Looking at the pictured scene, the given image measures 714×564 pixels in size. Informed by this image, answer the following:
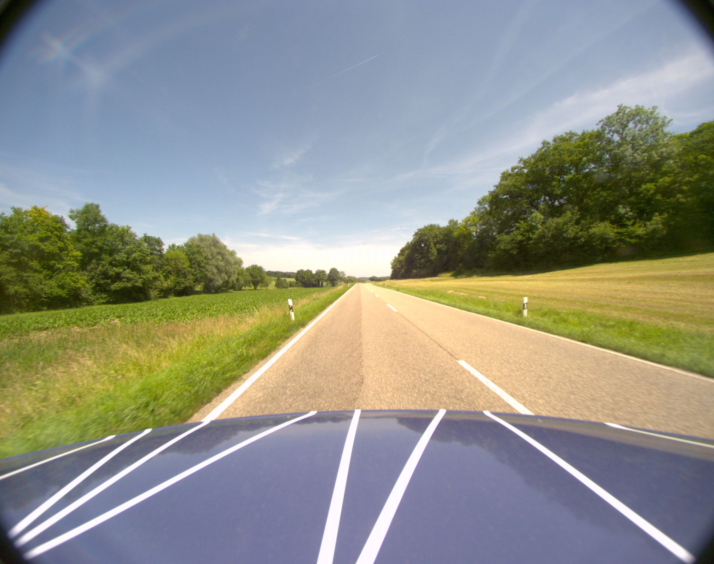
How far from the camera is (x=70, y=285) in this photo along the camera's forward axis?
36181mm

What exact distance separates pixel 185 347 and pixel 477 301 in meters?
16.6

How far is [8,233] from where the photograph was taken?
3076 centimetres

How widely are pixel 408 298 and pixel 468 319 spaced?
11.9m

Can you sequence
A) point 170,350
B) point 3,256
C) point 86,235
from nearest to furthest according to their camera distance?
point 170,350, point 3,256, point 86,235

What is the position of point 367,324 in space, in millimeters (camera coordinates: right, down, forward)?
(331, 1511, 9556)

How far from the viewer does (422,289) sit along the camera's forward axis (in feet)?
107

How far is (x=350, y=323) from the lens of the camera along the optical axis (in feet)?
32.0

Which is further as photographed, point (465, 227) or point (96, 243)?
point (465, 227)

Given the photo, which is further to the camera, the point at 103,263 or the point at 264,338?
the point at 103,263

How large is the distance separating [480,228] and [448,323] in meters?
76.9

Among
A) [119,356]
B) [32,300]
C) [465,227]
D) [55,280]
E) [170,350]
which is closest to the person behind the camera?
[119,356]

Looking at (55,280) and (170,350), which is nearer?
(170,350)

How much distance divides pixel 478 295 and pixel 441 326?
11.7 m

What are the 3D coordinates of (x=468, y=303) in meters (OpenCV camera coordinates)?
(7.70, 1.28, 17.60)

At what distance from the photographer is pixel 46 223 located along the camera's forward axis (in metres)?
37.1

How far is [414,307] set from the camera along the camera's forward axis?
1526 centimetres

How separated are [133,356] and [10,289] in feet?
141

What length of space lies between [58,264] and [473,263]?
83.2m

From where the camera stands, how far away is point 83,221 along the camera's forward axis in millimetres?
42900

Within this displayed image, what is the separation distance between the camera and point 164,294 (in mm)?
67014

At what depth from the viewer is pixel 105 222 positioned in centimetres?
4447

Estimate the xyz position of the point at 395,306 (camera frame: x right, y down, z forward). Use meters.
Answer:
(2.32, 1.37, 15.58)
